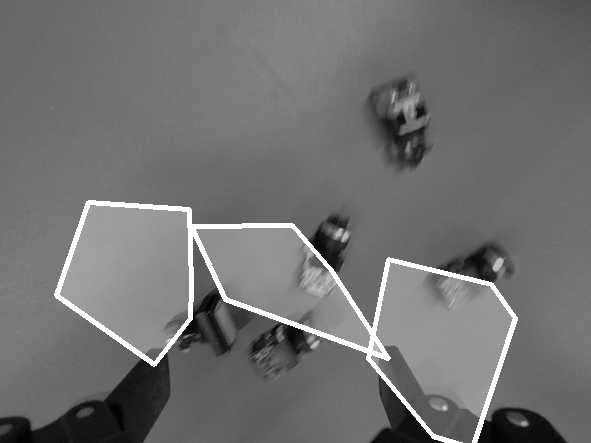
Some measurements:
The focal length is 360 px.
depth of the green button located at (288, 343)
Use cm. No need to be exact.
about 35 cm

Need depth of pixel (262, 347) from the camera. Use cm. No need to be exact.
about 35 cm

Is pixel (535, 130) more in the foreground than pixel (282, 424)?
yes

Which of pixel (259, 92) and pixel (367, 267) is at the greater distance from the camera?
pixel (367, 267)

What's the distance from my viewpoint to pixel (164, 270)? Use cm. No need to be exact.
about 34 cm

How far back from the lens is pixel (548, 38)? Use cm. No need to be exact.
about 33 cm

